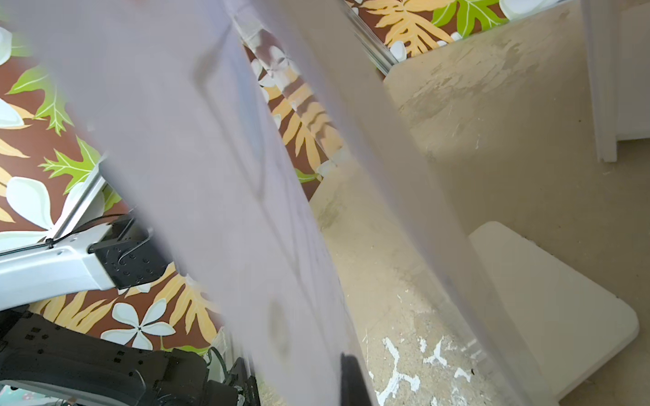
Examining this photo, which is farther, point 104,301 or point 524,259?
point 104,301

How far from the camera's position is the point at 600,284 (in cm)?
22.2

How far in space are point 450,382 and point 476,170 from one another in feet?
0.75

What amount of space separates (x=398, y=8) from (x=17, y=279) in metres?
0.76

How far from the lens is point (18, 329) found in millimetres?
410

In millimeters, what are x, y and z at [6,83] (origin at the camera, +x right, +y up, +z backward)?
(-591, 207, -596)

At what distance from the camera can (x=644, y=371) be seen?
18.4cm

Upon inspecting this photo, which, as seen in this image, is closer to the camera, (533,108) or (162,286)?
(533,108)

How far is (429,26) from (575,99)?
1.395 ft

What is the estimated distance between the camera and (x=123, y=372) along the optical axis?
44.4 cm

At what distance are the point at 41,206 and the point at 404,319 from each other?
0.74 m

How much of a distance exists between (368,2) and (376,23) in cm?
5.8

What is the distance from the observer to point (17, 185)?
2.059 feet

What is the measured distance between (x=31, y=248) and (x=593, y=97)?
0.56 m

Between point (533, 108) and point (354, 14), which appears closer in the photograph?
point (533, 108)

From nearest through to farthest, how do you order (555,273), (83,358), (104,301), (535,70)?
1. (555,273)
2. (535,70)
3. (83,358)
4. (104,301)

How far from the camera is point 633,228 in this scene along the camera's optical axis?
0.727 ft

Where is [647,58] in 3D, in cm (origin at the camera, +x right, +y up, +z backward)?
(30.3, 12.6, -27.2)

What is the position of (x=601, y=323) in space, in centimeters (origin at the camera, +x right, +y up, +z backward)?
(19.8, -8.0, -21.1)

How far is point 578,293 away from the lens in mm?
231

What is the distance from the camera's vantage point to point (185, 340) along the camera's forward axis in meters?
0.80

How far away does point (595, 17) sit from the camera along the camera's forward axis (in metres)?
0.17

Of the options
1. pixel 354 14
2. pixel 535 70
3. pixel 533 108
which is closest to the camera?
pixel 533 108
